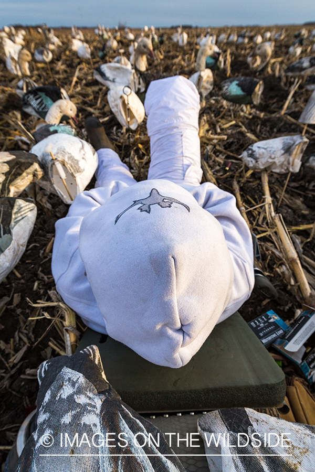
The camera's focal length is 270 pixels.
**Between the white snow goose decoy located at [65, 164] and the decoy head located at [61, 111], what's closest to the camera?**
Closer: the white snow goose decoy

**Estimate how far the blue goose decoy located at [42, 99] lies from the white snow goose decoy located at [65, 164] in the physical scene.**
approx 0.71 metres

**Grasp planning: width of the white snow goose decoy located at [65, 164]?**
0.25 metres

